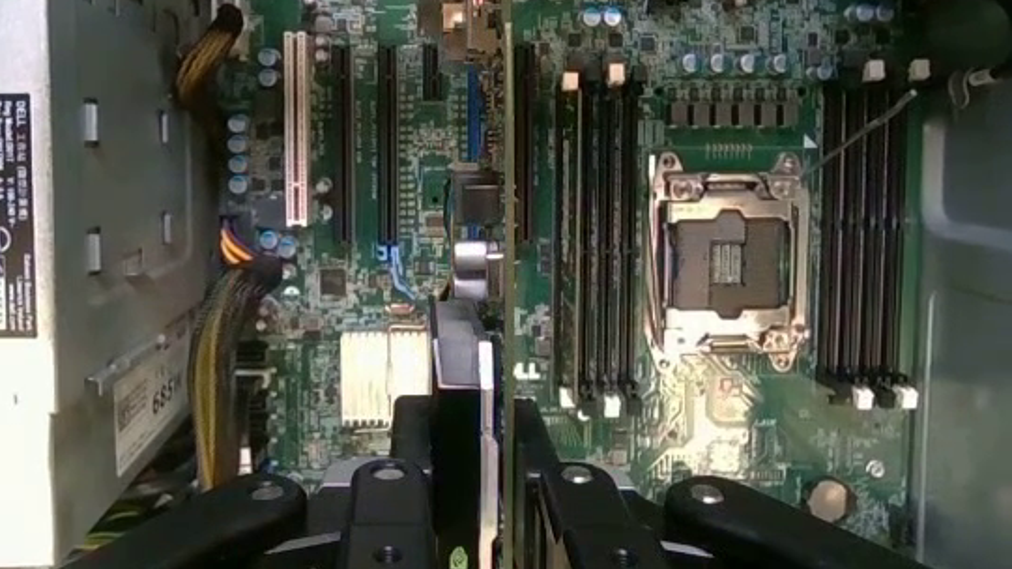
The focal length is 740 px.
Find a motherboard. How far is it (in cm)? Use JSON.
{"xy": [715, 320], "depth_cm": 34.1}
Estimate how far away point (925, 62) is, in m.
0.32
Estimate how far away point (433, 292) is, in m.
0.34
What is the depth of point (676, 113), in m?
0.33
